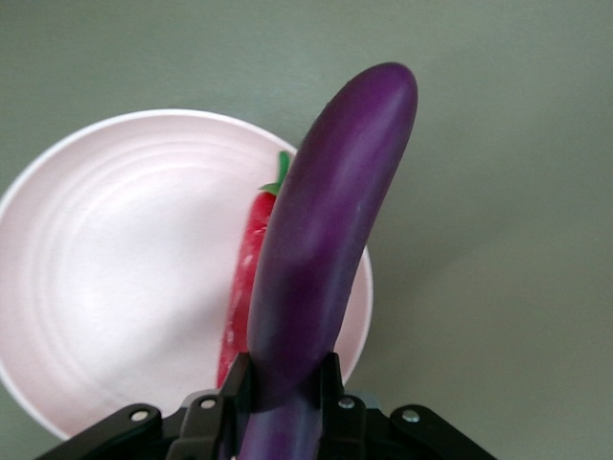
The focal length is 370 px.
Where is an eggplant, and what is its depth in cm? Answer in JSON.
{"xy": [337, 182], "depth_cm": 11.5}
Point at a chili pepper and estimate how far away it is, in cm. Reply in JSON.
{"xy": [235, 331], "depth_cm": 21.3}
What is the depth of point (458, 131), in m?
0.222
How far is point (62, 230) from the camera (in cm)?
19.0
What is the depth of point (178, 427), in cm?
11.0
